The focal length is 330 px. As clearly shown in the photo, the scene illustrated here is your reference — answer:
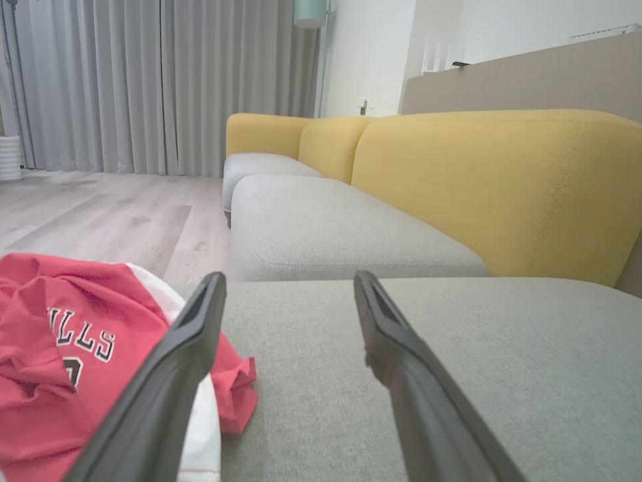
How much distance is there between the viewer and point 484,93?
132.1cm

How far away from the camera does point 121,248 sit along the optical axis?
4.592ft

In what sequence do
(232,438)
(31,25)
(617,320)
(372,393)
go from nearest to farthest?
(232,438), (372,393), (617,320), (31,25)

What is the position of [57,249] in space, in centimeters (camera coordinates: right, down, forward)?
(-115.2, 3.4, 129.8)

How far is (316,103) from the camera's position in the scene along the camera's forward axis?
11.336 ft

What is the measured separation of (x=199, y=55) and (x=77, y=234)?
7.844ft

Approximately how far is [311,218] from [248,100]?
2976mm

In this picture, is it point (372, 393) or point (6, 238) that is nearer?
point (372, 393)

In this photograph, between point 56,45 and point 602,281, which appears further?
point 56,45

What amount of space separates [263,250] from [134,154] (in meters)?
3.219

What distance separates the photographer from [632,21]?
3.453 feet

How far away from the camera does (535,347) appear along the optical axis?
1.171 ft

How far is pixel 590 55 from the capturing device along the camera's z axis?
3.106 ft

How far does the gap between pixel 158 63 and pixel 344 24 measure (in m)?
1.773

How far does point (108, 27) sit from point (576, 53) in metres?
3.533

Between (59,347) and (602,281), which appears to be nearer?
(59,347)

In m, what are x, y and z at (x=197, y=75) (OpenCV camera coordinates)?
(-1.214, -1.628, 3.151)

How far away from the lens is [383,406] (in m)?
0.252

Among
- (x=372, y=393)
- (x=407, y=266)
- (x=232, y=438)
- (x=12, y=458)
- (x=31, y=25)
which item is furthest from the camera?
(x=31, y=25)

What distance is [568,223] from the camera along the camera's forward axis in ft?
2.379

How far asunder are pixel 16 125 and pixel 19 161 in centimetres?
76.4

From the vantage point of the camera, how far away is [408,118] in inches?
52.91

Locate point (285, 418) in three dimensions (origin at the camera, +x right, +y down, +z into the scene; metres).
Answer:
(-0.025, 0.128, 0.228)
